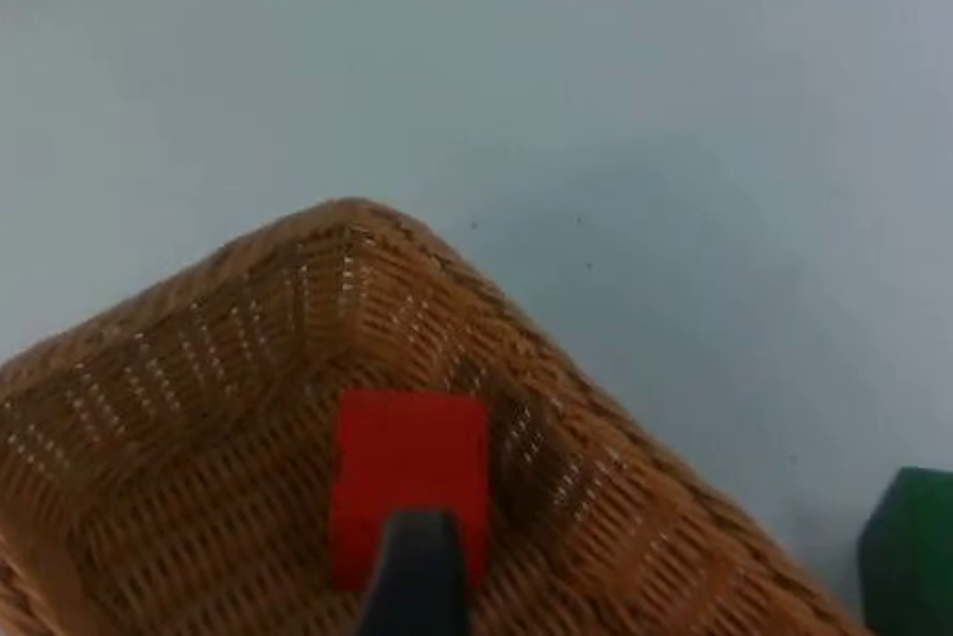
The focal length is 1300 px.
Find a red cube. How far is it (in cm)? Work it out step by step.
Pixel: (409, 466)
Edge pixels: (332, 490), (488, 490)
Apparent size = 488 − 332 = 156 px
Real size ≈ 4.9 cm
Distance = focal length × real size / apparent size = 1300 × 4.9 / 156 = 40.8 cm
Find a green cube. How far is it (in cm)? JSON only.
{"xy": [941, 566], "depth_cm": 40.8}
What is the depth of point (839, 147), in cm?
60.0
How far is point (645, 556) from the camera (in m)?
0.42
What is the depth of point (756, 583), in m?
0.39
